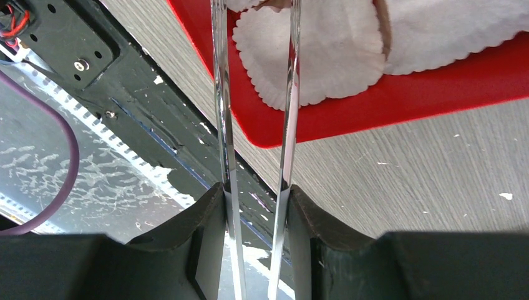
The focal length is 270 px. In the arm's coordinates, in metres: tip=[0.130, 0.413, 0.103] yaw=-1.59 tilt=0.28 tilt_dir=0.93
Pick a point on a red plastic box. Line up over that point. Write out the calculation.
Red plastic box: at (485, 80)
Going straight down, the gripper lands at: (283, 103)
Error right in the image: about 0.104 m
Error up in the image: about 0.053 m
Image right, in the arm's axes = (cos(yaw), sin(yaw)) = (cos(-1.59), sin(-1.59)) = (-0.019, -1.000)
Image up, in the arm's axes = (-sin(yaw), cos(yaw)) = (1.000, -0.019)
Move = error right * image right + error up * image up = 0.104 * (-0.019, -1.000) + 0.053 * (1.000, -0.019) = (0.051, -0.105) m
Goal = tip + move = (0.130, 0.413) + (0.051, -0.105) = (0.181, 0.308) m
Length of the move = sqrt(0.051^2 + (-0.105)^2) = 0.117 m
Already lined up (within 0.02 m)? 0.117 >= 0.02, so no
